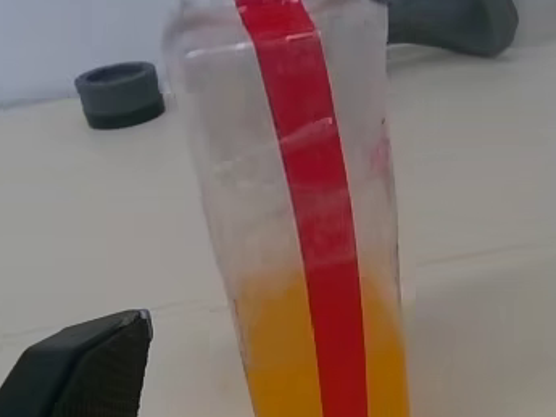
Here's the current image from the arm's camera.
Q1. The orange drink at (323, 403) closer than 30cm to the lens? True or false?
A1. true

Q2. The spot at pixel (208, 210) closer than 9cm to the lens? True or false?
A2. false

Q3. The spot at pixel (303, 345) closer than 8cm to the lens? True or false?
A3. false

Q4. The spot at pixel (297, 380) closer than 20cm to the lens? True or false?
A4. true

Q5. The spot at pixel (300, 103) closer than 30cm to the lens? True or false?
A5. true

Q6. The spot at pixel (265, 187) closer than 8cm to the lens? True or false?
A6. false

